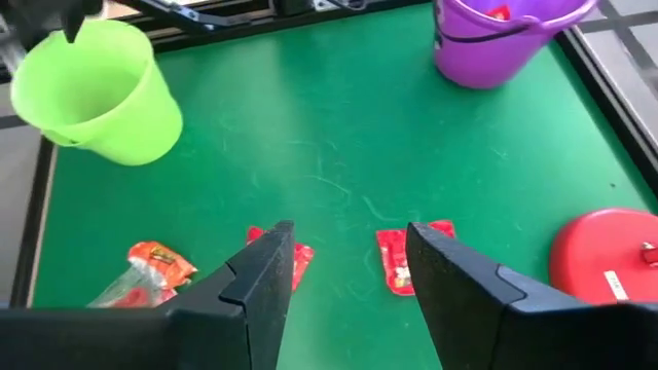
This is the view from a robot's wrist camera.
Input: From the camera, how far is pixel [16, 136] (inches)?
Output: 18.4 inches.
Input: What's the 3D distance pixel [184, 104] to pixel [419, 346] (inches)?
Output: 16.6 inches.
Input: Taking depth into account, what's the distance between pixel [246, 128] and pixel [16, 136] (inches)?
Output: 13.0 inches.
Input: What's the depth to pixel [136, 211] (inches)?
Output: 16.0 inches.
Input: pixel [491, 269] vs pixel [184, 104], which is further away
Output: Pixel [184, 104].
